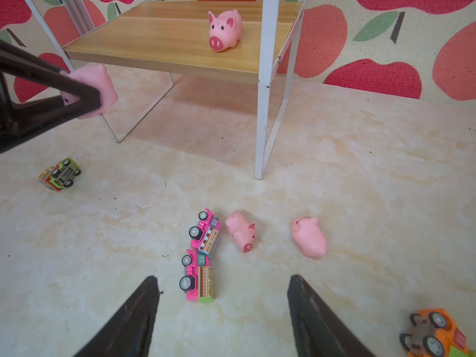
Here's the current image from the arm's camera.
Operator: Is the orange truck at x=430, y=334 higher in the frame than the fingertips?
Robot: No.
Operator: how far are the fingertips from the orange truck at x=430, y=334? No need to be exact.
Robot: 21 cm.
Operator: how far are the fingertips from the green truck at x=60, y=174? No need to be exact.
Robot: 36 cm.
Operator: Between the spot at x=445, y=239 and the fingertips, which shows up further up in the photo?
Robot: The spot at x=445, y=239.
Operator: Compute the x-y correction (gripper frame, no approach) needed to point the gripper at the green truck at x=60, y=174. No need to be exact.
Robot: Left by 27 cm and down by 6 cm.
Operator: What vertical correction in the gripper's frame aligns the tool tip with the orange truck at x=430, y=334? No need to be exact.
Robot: Down by 11 cm.
